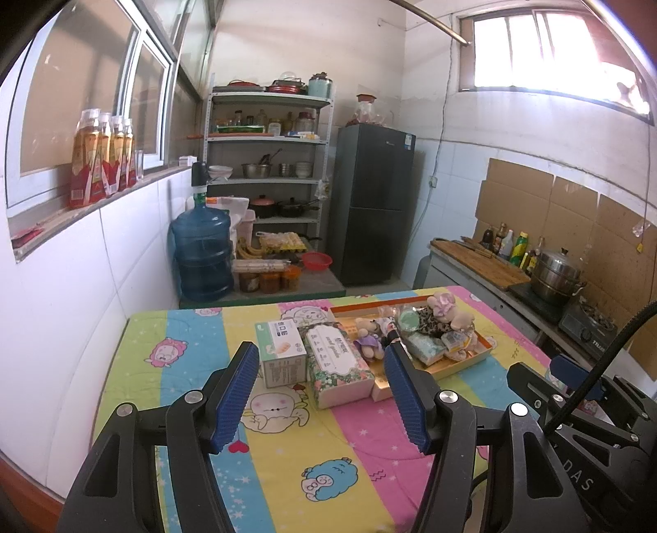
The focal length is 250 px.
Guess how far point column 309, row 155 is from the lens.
2.21 meters

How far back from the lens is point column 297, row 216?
2.18 meters

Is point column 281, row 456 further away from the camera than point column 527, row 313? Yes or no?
no

